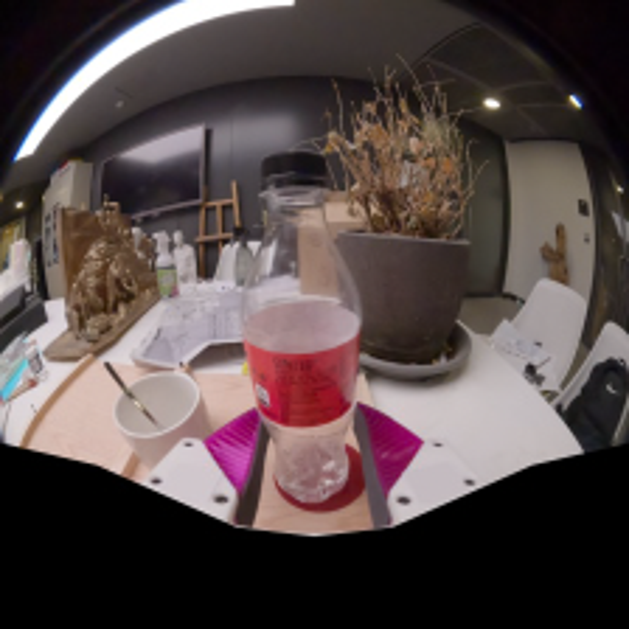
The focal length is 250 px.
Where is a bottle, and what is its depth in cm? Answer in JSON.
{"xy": [301, 318], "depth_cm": 9.3}
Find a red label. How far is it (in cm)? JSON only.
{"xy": [315, 388], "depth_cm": 10.2}
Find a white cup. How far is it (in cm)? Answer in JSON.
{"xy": [172, 397], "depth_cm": 20.9}
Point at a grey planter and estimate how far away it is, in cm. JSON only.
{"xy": [411, 290], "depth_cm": 30.1}
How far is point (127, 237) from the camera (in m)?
0.607
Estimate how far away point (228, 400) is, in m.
0.297
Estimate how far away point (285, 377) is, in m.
0.099
